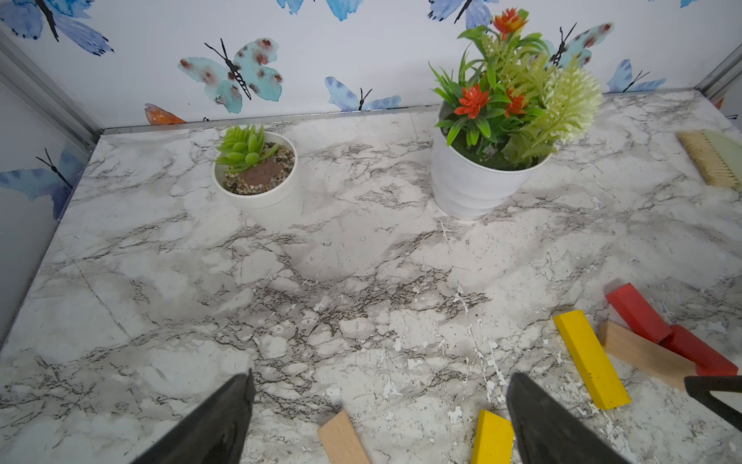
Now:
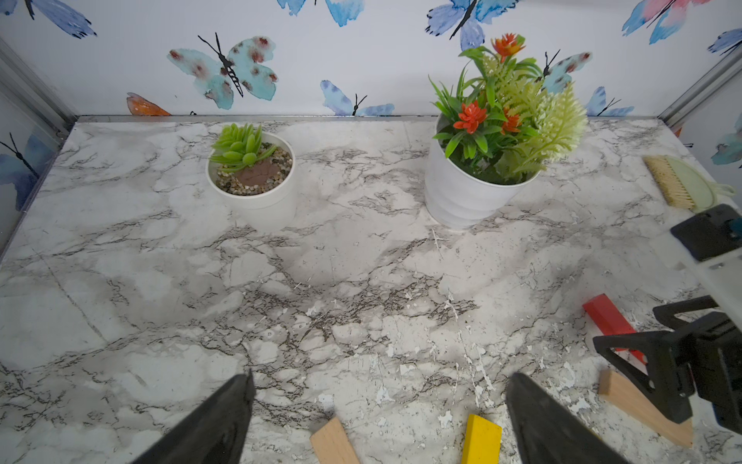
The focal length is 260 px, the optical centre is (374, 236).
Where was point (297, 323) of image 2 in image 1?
[305, 318]
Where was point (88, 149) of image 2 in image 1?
[112, 159]
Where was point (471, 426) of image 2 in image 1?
[482, 422]
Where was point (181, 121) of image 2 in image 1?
[195, 127]
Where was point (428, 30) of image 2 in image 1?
[431, 16]
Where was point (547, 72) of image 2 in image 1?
[563, 49]
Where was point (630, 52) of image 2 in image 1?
[658, 18]
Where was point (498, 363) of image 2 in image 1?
[511, 358]
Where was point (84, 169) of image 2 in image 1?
[109, 178]
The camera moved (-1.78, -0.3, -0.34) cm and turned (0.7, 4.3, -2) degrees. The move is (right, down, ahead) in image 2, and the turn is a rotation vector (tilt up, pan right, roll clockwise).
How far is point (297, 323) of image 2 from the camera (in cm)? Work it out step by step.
Same point in image 1: (305, 318)
Lens distortion: small
With the camera's turn undone = (305, 318) rotated by (-0.7, -4.3, 2) degrees = (280, 321)
Parallax in x = 280 - 297 = -17 px
Pixels from centre = 280 - 374 = -94 px
Depth = (focal length · move right - pixels from centre · move ahead) / parallax = (260 · (-1.78) - (-94) · (-0.34)) / (-17) = (-462.8 - 31.96) / (-17) = -494.76 / (-17) = 29.1 cm
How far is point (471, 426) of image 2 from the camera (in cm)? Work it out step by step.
Same point in image 1: (482, 422)
Lens distortion: small, but non-square pixels can throw off triangulation
Estimated depth ≈ 26.2 cm
